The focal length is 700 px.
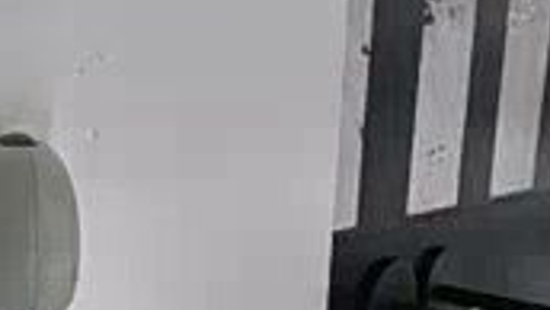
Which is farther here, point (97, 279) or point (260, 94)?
point (260, 94)

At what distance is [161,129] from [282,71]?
0.356 ft

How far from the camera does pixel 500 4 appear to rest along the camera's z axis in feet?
9.099

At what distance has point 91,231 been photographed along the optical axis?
0.322 m

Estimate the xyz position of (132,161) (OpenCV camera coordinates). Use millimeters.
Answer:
(-71, 3, 340)

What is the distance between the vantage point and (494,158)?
9.537 feet

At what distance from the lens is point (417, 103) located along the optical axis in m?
2.308

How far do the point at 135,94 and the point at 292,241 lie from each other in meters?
0.169

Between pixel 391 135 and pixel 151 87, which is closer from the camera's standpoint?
pixel 151 87

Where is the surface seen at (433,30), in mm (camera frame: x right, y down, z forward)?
(499, -397, 2333)

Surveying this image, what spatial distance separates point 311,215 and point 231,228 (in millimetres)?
84

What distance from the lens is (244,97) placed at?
40.7 cm

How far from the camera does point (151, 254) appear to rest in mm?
356

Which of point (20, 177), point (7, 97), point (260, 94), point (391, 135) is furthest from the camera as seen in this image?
point (391, 135)

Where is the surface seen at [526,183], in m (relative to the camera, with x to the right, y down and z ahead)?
(1.116, 0.136, 3.261)

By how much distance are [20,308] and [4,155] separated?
0.055m

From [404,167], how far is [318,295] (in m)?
1.826

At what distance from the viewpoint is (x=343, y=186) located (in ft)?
6.546

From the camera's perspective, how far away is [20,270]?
212 mm

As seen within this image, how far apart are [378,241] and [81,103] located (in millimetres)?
1954

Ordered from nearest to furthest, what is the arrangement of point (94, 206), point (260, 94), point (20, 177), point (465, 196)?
point (20, 177) → point (94, 206) → point (260, 94) → point (465, 196)

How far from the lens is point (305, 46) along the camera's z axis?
45.1 centimetres
